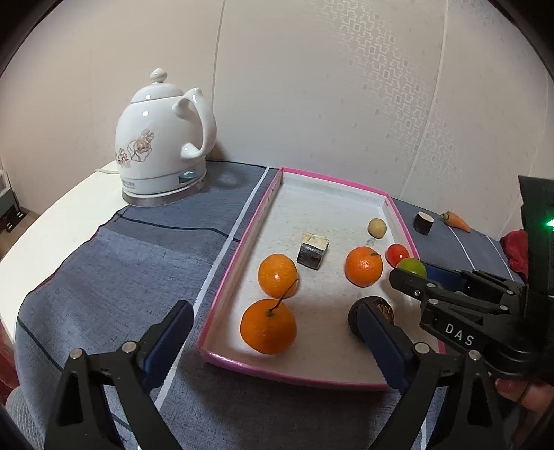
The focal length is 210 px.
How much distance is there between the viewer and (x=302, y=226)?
0.26 meters

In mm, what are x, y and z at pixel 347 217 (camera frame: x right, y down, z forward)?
(105, -34, 293)

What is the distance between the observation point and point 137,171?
0.751 feet

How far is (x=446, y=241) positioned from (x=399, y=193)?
13.8cm

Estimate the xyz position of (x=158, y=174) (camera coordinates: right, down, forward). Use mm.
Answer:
(-156, -88, 242)

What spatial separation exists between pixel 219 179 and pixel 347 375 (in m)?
0.33

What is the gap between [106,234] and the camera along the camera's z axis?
0.646 feet

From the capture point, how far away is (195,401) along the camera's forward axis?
10.5 cm

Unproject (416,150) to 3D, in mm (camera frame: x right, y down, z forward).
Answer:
(262, -170, 305)

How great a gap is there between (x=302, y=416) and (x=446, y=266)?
0.29 m

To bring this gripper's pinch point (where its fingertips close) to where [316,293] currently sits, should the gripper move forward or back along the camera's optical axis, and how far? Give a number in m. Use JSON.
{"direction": "forward", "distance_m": 0.059}

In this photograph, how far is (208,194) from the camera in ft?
0.99

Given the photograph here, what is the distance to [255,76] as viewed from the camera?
11.09 inches

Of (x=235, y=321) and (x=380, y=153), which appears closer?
(x=235, y=321)

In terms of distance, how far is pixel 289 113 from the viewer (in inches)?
12.56

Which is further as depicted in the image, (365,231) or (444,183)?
(444,183)

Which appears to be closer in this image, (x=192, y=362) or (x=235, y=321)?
(x=192, y=362)

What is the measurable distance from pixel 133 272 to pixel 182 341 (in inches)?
5.11

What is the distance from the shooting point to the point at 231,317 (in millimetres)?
160

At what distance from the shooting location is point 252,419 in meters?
0.10

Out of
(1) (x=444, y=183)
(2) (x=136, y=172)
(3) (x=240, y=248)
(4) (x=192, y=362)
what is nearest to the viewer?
(4) (x=192, y=362)

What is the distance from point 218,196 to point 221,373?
0.24 m

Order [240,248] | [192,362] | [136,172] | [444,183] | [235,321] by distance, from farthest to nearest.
[444,183] > [136,172] > [240,248] > [235,321] > [192,362]

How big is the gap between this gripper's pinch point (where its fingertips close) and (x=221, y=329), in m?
0.06

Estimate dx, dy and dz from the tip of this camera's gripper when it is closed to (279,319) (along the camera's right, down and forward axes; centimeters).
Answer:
(0.3, 1.5, 0.0)

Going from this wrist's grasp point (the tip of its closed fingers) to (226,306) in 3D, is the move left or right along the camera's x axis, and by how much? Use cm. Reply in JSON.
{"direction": "left", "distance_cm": 3.9}

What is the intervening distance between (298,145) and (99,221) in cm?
35.0
